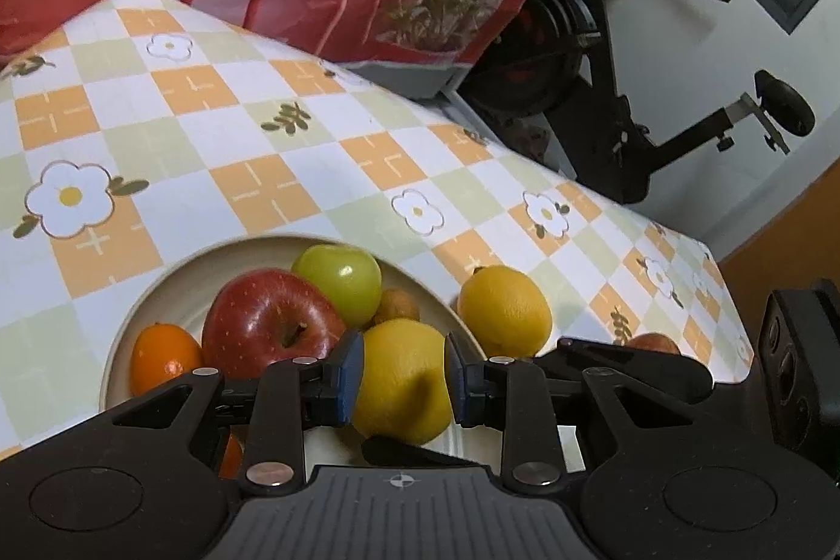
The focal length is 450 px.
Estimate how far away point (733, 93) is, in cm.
110.6
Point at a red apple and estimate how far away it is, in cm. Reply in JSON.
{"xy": [267, 322], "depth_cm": 16.0}
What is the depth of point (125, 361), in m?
0.16
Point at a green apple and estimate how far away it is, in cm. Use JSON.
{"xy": [343, 282], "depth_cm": 20.9}
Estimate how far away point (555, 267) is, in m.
0.38
